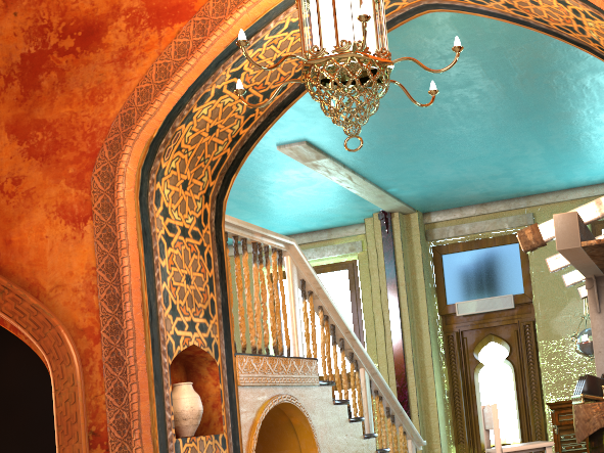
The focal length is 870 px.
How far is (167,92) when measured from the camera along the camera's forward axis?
20.7 ft

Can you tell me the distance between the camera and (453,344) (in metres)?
13.3

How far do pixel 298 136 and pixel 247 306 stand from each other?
2721mm

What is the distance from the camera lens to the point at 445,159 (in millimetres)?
10951

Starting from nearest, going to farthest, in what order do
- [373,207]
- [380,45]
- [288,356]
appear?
1. [380,45]
2. [288,356]
3. [373,207]

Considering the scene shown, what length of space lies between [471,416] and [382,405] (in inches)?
136

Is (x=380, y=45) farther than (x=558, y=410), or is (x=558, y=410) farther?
(x=558, y=410)

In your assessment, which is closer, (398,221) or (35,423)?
(35,423)

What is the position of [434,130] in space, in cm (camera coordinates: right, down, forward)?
(143, -108, 988)

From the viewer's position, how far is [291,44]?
6.69 metres

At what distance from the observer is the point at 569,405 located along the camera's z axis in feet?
38.3

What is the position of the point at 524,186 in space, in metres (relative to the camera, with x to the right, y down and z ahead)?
(3.13, -0.62, 12.47)

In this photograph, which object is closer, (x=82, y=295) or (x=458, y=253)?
(x=82, y=295)

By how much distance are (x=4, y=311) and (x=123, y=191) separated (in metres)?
1.16

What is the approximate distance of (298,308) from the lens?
8.54m

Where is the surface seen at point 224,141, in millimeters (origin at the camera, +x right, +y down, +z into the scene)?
(-560, -619, 7080)

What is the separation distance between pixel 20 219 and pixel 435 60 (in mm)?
3586

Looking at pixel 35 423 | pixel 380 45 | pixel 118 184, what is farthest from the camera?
pixel 35 423

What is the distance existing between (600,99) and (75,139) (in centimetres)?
527

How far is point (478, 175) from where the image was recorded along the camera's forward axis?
11755 mm

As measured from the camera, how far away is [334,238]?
1426 centimetres

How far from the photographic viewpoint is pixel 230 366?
7065 mm

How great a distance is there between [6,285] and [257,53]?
7.49 ft
